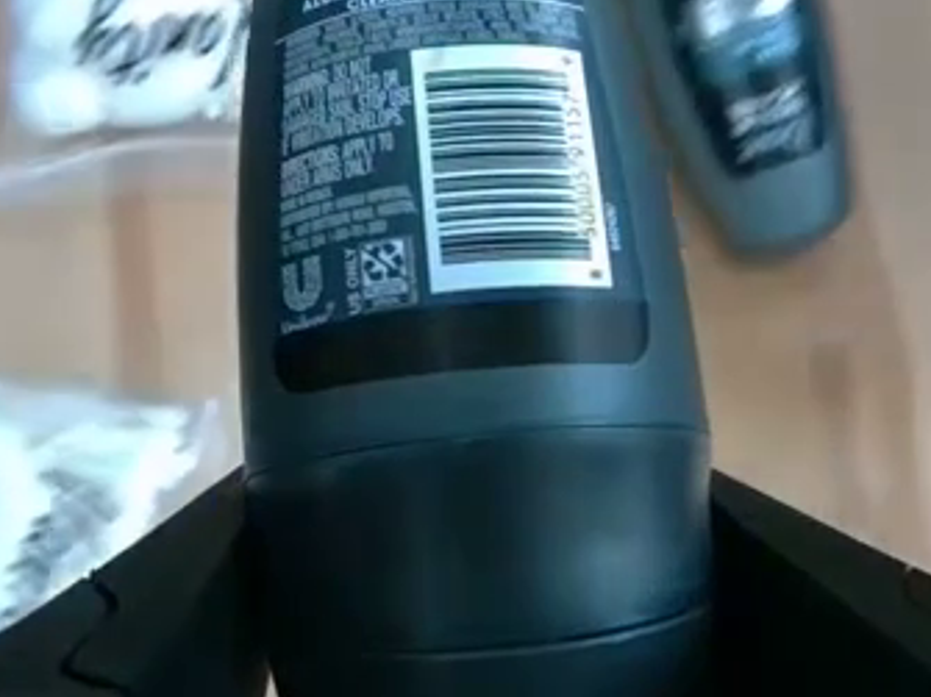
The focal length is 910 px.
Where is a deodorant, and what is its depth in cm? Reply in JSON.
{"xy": [476, 426], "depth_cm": 7.4}
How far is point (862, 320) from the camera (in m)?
0.22
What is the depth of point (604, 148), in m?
0.08
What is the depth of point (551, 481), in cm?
7.4
